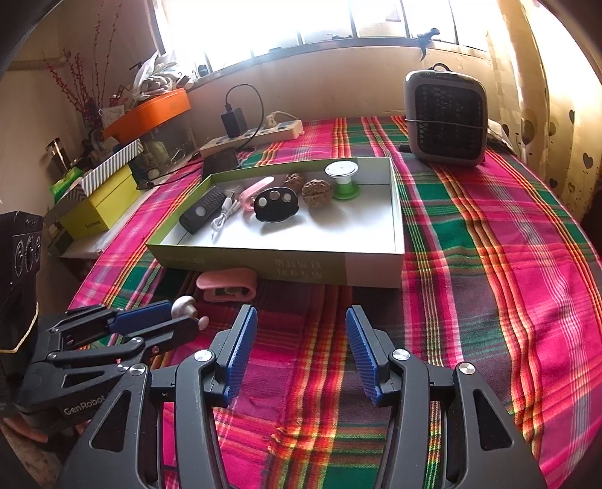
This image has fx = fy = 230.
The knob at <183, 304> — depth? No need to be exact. About 159 mm.
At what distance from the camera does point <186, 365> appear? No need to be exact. About 70 mm.
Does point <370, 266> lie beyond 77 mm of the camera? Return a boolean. True
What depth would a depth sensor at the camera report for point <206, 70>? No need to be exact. About 492 mm.
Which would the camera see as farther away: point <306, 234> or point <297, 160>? Point <297, 160>.
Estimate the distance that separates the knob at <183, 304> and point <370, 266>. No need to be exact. About 138 mm.
